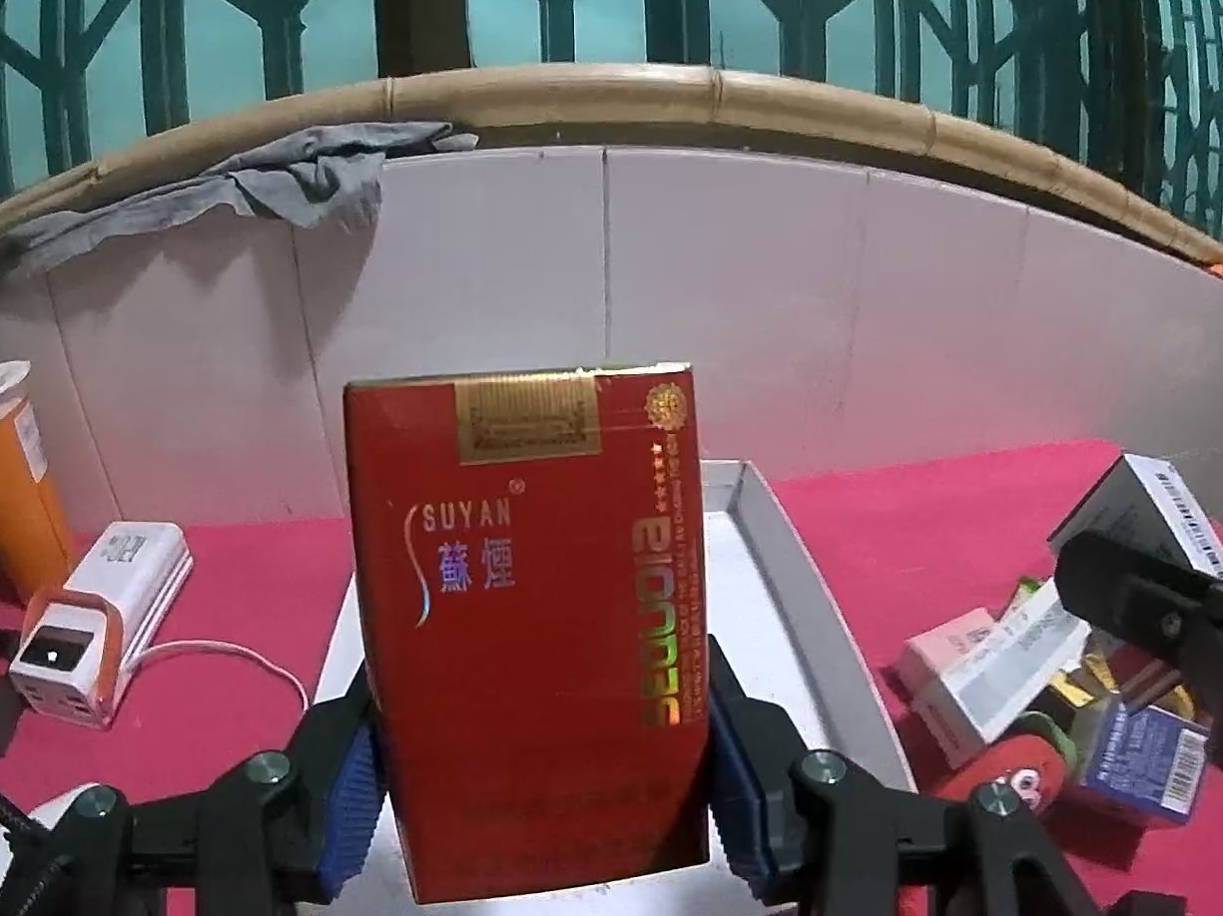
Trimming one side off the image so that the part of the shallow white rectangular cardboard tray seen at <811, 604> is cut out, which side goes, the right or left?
right
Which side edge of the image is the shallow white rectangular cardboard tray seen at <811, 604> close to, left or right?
right
